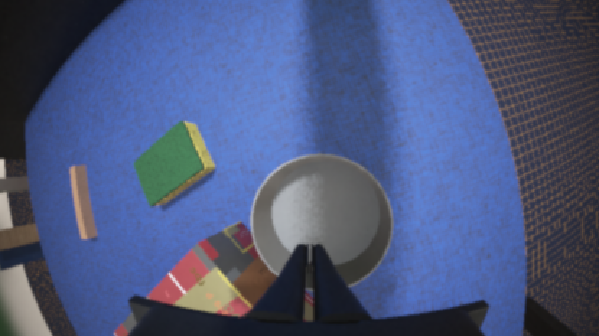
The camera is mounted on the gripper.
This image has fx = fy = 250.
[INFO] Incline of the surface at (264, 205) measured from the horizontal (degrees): 86
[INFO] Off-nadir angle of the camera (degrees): 11
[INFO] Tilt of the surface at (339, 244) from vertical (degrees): 90
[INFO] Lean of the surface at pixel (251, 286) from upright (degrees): 0
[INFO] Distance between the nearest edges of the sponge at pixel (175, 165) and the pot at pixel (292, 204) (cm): 7.3
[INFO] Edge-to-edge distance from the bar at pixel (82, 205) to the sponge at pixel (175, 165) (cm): 17.6
